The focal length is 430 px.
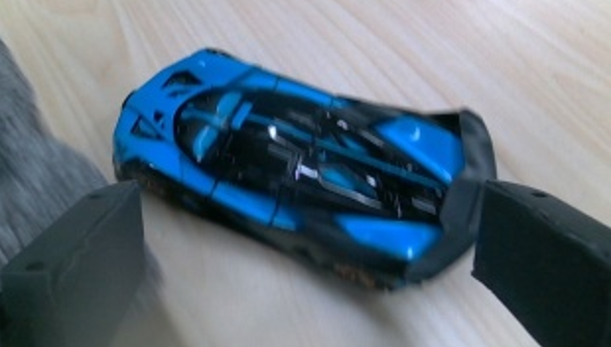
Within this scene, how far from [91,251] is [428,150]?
0.122 meters

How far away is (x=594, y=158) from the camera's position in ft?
0.606

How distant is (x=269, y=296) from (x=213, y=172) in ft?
0.168

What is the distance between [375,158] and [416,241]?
1.29 inches

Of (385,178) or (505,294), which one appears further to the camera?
(385,178)

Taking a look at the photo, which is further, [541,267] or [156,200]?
[156,200]

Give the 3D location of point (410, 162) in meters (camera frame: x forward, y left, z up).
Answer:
(0.155, -0.037, 0.004)

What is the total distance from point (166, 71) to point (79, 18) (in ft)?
0.298

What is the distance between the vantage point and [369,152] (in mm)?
155

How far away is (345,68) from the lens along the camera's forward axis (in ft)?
0.693

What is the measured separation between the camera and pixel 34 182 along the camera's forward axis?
0.124 metres

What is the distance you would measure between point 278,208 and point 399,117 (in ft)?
0.186

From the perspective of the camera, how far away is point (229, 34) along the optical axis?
22.4 cm

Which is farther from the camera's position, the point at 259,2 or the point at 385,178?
the point at 259,2

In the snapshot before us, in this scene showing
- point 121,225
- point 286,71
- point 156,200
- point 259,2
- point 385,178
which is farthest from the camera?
point 259,2

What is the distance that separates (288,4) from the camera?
0.763 ft

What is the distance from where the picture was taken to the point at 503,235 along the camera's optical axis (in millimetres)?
91

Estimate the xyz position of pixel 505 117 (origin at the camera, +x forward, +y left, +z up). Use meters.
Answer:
(0.195, -0.087, 0.025)

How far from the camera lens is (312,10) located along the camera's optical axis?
0.230 metres

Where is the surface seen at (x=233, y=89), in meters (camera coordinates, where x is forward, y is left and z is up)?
(0.176, 0.030, 0.035)

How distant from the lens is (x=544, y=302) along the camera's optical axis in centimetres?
8.0

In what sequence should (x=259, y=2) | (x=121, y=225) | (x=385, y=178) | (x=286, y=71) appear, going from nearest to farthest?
1. (x=121, y=225)
2. (x=385, y=178)
3. (x=286, y=71)
4. (x=259, y=2)
